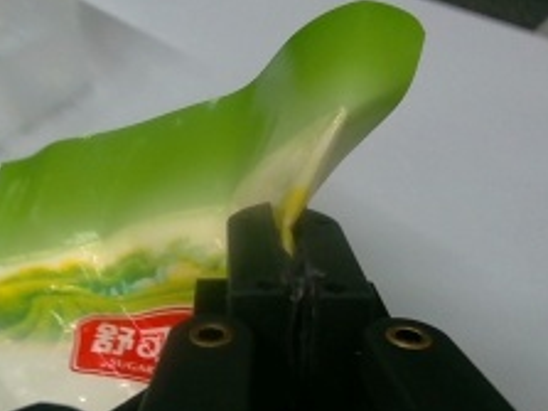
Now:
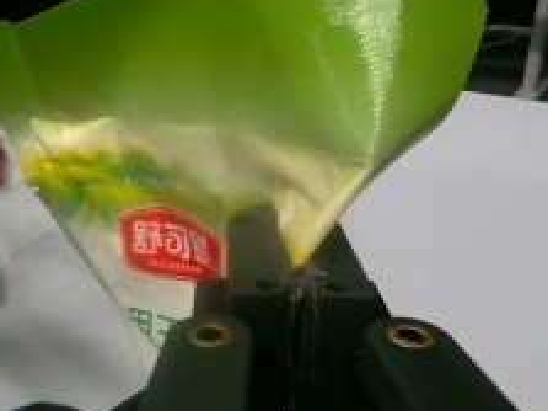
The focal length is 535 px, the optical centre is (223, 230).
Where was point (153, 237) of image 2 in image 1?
moved
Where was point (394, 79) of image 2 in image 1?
out of view
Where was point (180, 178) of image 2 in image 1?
moved
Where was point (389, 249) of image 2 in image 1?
hidden
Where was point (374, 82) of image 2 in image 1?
out of view
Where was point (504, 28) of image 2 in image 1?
out of view
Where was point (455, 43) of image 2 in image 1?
out of view
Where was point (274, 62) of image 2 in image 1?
out of view
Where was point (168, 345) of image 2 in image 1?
on the gripper
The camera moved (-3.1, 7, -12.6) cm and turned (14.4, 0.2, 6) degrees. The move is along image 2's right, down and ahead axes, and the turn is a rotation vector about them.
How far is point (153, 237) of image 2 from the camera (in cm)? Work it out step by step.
Match in image 1: it moved, so can't triangulate
Depth ~ 15.0 cm
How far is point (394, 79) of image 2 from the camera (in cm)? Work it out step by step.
Match in image 1: out of view, so can't triangulate
Depth ~ 10.7 cm
